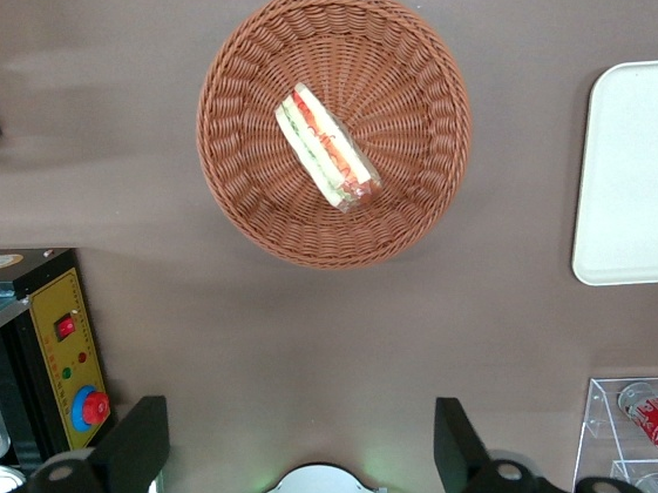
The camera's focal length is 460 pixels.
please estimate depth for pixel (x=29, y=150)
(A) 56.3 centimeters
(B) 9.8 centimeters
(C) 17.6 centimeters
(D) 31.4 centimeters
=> A
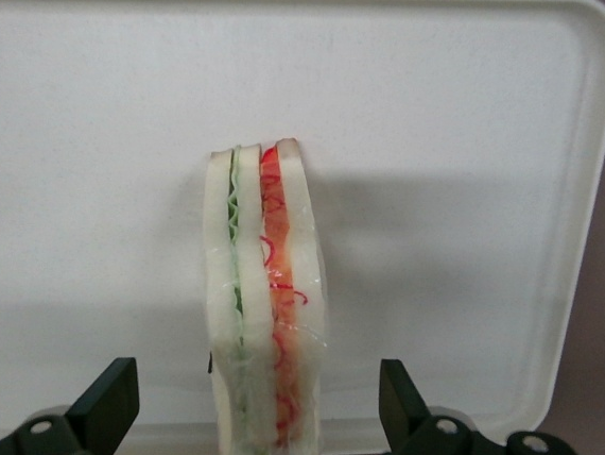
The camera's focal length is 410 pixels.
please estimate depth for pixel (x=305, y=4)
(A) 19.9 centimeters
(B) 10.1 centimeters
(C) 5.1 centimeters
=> A
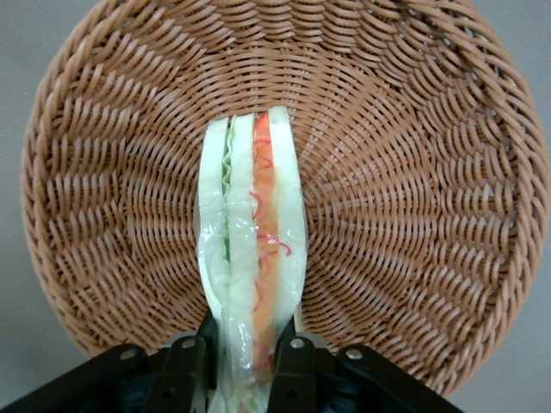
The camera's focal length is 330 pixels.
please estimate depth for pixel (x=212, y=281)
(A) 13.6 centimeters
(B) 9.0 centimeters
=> A
